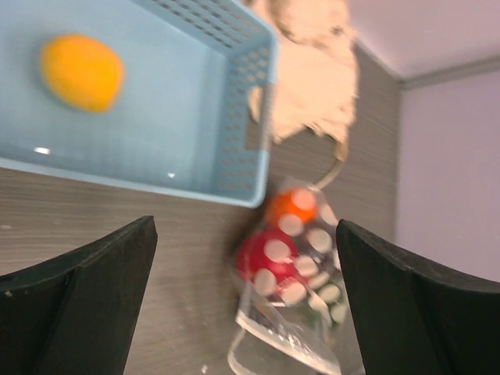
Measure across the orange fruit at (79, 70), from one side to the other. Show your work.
Real size ≈ 5.7 cm
Edges: (64, 101), (95, 40)
Apparent size = √((95 − 64)² + (101 − 40)²) = 68 px
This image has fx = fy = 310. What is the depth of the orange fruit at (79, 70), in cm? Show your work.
Depth = focal length × real size ÷ apparent size = 310 × 5.7 ÷ 68 = 26.0 cm
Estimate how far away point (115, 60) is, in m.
0.261
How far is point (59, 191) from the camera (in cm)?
27.5
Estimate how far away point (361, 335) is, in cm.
11.5
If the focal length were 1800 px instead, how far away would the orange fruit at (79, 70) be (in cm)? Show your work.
Depth = focal length × real size ÷ apparent size = 1800 × 5.7 ÷ 68 = 150.9 cm
